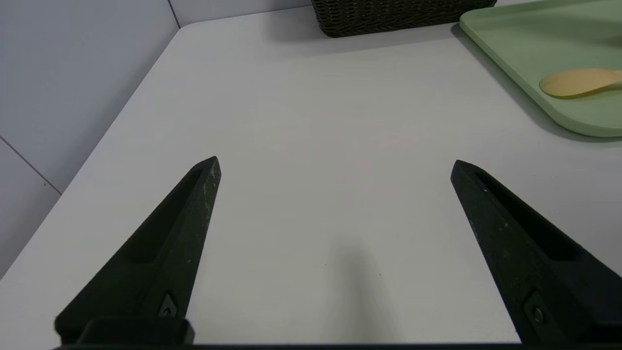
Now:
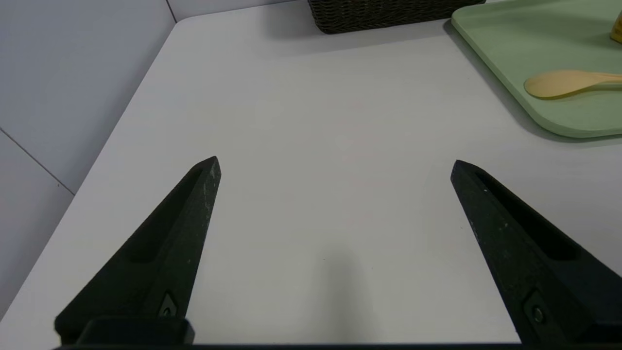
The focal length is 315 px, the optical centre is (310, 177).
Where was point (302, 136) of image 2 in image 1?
[304, 136]
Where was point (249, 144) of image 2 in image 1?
[248, 144]
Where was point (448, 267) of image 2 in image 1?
[466, 274]
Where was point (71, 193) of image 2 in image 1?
[57, 193]
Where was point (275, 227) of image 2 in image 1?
[274, 229]
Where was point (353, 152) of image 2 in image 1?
[359, 152]
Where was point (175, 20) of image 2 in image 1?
[178, 26]
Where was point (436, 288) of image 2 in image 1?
[453, 297]
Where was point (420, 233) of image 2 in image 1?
[433, 237]
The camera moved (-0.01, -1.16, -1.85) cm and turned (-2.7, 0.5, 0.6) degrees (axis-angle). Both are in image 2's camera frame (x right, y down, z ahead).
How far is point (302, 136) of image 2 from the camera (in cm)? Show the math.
Same point in image 1: (304, 136)
Lens distortion: small
Without the rotation = (304, 136) rotated by (2.7, -0.5, -0.6) degrees = (301, 121)
Parallax in y = 121 − 136 = -15 px
Pixels from centre = 121 − 177 = -56 px
Depth = (focal length × move down − pixels from centre × move ahead) / parallax = (315 × (-1.16) − (-56) × (-1.85)) / (-15) = (-365.4 − 103.6) / (-15) = -469 / (-15) = 31.3 cm
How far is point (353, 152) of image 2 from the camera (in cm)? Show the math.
Same point in image 1: (359, 152)
Lens distortion: small
Without the rotation = (359, 152) rotated by (2.7, -0.5, -0.6) degrees = (356, 137)
Parallax in y = 137 − 152 = -15 px
Pixels from centre = 137 − 177 = -40 px
Depth = (focal length × move down − pixels from centre × move ahead) / parallax = (315 × (-1.16) − (-40) × (-1.85)) / (-15) = (-365.4 − 74) / (-15) = -439.4 / (-15) = 29.3 cm
